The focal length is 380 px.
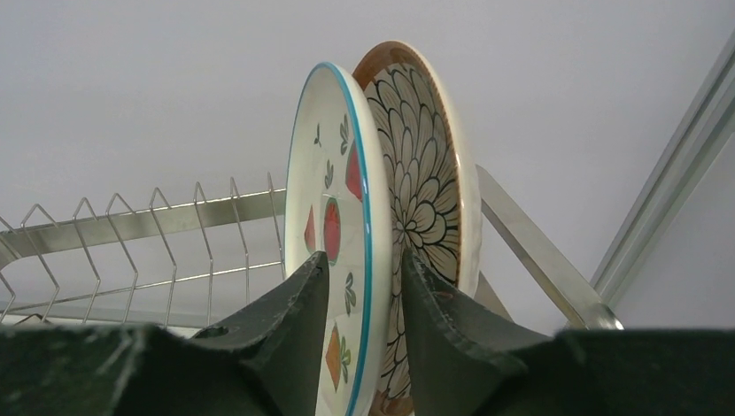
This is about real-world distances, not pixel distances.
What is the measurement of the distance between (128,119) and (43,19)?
11.5 cm

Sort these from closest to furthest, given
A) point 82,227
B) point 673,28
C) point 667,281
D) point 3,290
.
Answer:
point 82,227, point 673,28, point 667,281, point 3,290

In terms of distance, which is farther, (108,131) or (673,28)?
(108,131)

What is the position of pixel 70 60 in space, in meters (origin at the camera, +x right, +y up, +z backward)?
(-0.318, 0.158, -0.408)

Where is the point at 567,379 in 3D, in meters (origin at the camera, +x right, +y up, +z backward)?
(0.018, -0.015, -0.033)

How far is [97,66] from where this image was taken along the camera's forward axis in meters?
0.410

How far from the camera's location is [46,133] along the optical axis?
1.523 ft

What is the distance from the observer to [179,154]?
466mm

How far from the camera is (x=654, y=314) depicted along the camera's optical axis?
17.55 inches

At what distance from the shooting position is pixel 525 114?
0.415 meters

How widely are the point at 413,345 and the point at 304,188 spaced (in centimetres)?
18.8

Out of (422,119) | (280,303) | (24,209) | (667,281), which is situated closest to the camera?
(280,303)

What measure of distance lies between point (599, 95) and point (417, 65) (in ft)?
1.047

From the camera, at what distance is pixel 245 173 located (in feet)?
1.549

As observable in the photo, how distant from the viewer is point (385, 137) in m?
0.259

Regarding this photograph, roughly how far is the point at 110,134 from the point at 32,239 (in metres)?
0.203

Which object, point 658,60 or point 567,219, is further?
point 567,219

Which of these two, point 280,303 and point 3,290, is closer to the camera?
point 280,303

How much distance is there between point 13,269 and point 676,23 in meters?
0.962

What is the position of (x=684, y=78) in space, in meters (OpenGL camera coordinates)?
(0.323, 0.132, -0.386)

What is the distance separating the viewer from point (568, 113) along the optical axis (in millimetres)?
412

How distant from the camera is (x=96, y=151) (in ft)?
1.554

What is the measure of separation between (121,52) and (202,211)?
219 mm
